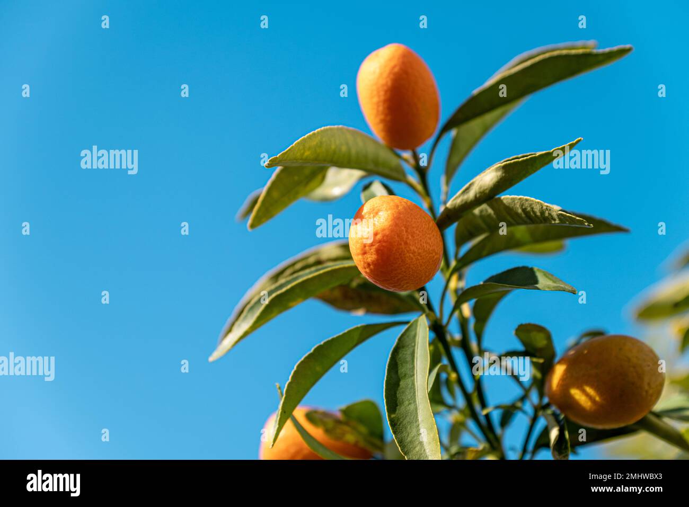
[request] Find the real distance, not the image one, between the sunlit leaf at (497, 181) and the green leaf at (531, 80). Use mm. Digits only.
[reply] 51
[request] How far away does the sunlit leaf at (497, 181) sit from the point where this was shot in mm? Digits only.
[reply] 274
[request] Estimate the distance between the camera and the ripe orange fruit at (606, 382). Use mm. Digits only.
[reply] 291
